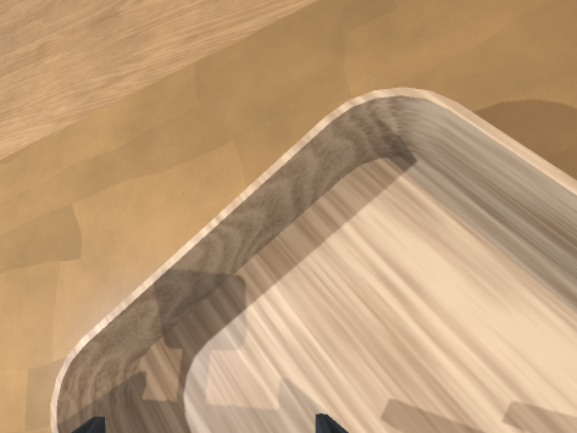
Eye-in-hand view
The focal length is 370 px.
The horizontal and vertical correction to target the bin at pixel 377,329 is nine centimetres right and one centimetre up.
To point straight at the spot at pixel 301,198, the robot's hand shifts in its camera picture up.
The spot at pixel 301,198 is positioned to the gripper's right.
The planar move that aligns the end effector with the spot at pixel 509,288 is fifteen centimetres right and four centimetres up.
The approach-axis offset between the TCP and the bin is seven centimetres.
